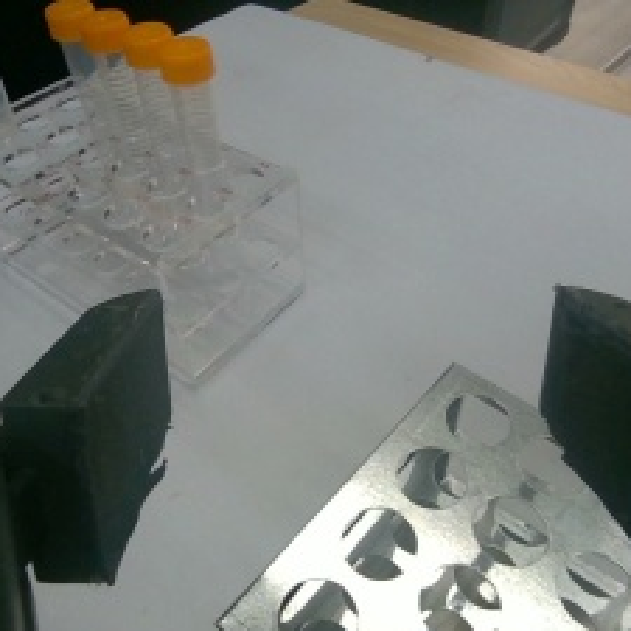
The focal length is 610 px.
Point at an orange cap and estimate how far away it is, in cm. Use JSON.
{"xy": [189, 57], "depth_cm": 23.0}
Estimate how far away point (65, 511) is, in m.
0.072
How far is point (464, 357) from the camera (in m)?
0.282
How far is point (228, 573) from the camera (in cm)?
22.0
